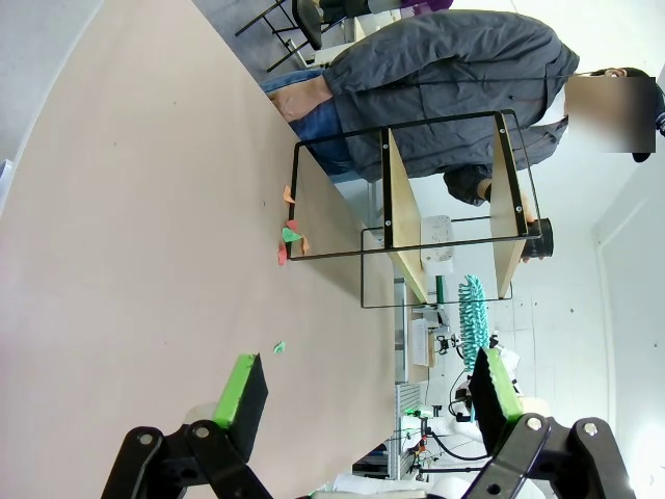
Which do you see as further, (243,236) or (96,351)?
(243,236)

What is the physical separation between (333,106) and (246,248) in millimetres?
411

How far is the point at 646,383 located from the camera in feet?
7.005

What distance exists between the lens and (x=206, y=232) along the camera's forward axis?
0.382 metres

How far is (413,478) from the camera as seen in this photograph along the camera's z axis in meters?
2.163

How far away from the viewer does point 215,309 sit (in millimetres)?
385

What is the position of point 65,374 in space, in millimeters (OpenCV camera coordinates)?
(-185, 83, 206)

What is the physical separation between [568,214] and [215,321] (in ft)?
11.360

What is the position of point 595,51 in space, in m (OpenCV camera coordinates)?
(1.708, -1.320, 1.745)

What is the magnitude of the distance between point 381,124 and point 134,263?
0.579m

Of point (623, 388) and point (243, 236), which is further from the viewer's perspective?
point (623, 388)

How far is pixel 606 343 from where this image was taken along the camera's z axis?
286.7 cm

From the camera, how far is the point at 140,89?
0.962ft

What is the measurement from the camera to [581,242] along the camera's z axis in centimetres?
325.2

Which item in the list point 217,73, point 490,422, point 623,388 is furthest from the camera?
point 623,388

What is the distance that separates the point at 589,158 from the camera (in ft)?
7.405

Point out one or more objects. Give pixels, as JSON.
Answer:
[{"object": "shelf", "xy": [447, 224]}]

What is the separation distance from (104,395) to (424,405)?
10.009 feet
